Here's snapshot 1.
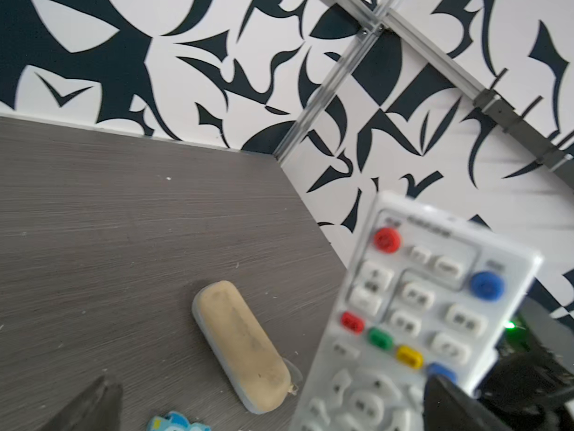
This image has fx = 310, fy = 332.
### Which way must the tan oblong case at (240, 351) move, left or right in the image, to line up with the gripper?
right

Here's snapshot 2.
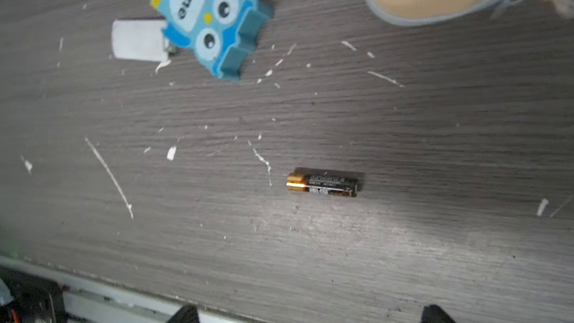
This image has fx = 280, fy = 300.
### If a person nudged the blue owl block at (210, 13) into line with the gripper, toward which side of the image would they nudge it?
right

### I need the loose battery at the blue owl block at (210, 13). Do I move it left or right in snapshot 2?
left

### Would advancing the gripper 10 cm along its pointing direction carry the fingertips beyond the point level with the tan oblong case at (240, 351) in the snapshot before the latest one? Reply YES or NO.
NO

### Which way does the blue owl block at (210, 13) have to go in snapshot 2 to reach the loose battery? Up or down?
down

